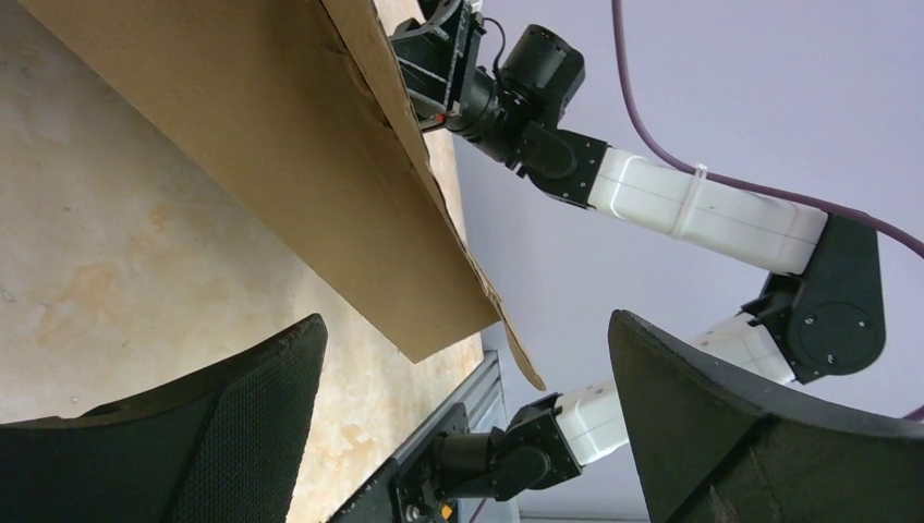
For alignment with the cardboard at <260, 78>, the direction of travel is left.
